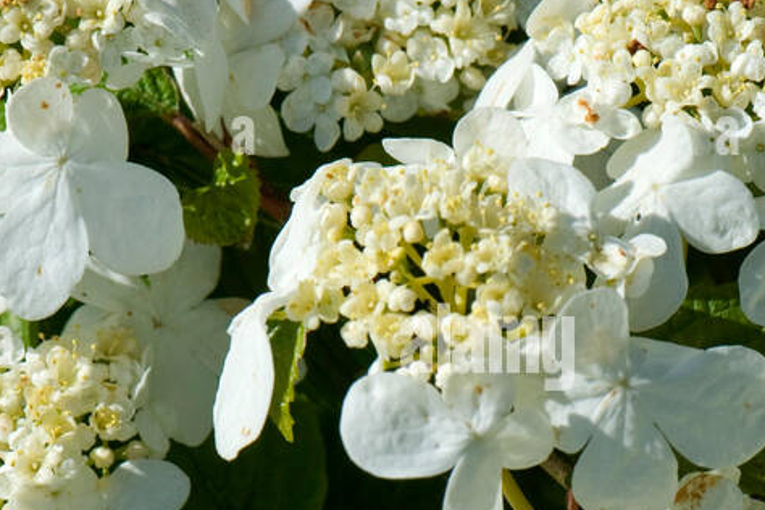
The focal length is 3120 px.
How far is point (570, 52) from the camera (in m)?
0.470
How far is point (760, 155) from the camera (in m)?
0.464
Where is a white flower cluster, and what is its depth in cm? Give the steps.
Pixel: (493, 334)
Endpoints: (278, 239), (760, 449)
Size in the image = √((760 − 278)² + (449 − 239)²) = 526 px
Actual size ≈ 7.3 cm
Distance from the camera = focal length × actual size ÷ size in the image = 3120 × 7.3 ÷ 526 = 43.3 cm
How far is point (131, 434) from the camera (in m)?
0.476
